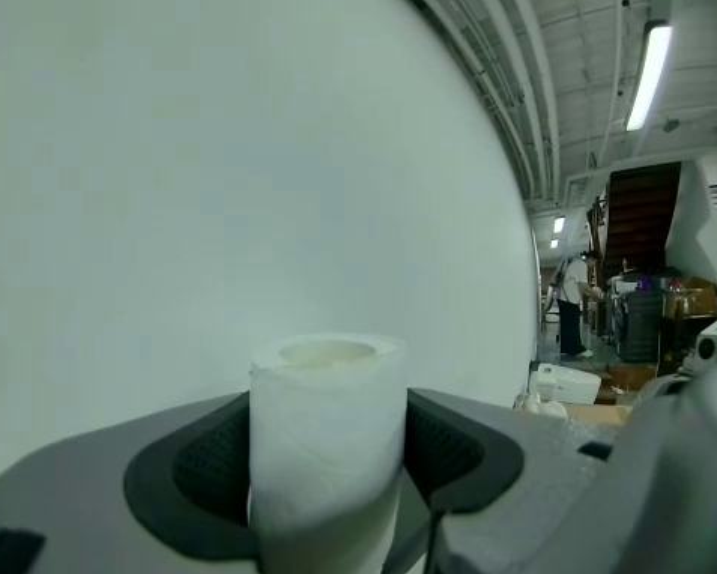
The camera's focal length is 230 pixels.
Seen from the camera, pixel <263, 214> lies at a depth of 12.7 cm.
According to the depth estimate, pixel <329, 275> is 16.4 cm from the camera.
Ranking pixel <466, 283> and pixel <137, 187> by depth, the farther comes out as pixel <466, 283>.
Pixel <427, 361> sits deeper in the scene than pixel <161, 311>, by 18.8 cm.
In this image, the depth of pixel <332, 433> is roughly 7.7 cm.
